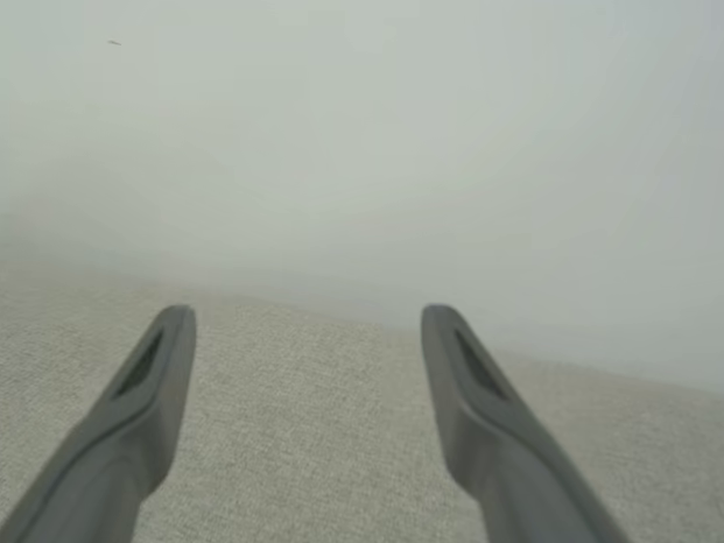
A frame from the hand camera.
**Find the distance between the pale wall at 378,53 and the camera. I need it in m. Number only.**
0.470

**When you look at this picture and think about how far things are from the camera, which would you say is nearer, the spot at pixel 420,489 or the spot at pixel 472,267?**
spot at pixel 420,489

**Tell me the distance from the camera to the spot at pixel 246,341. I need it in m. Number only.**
0.360

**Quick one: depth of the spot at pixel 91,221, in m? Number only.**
0.647

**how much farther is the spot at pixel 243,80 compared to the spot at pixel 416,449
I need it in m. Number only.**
0.236

